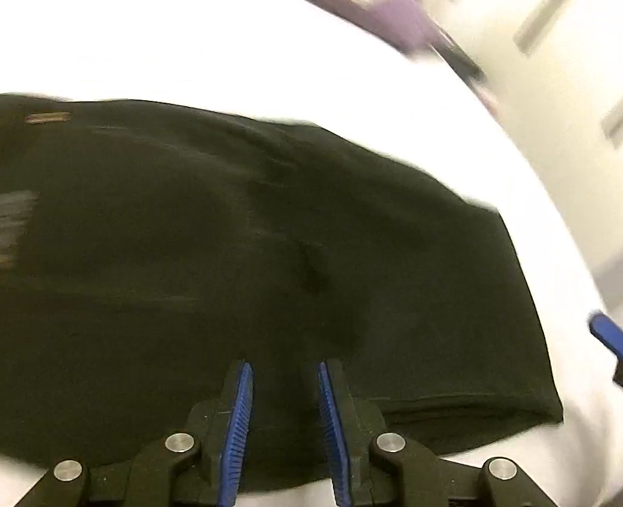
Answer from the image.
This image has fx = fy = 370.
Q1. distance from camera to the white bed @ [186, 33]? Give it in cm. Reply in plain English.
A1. Along the camera's viewing axis, the white bed @ [186, 33] is 43.6 centimetres out.

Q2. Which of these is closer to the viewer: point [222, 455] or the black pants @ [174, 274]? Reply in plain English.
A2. Between point [222, 455] and the black pants @ [174, 274], the one more in the foreground is point [222, 455].

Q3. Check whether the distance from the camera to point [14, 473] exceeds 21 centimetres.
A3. No.

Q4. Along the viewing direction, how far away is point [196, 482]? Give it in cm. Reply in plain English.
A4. Along the camera's viewing axis, point [196, 482] is 6.4 centimetres out.

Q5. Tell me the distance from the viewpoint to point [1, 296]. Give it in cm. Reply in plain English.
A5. The distance between the camera and point [1, 296] comes out to 14.0 centimetres.

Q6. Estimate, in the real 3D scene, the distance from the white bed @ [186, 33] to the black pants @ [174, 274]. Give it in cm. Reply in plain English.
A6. Going straight from the white bed @ [186, 33] to the black pants @ [174, 274] covers 41.7 centimetres.

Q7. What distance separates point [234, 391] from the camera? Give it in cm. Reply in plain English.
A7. Point [234, 391] sits 9.6 centimetres from the camera.

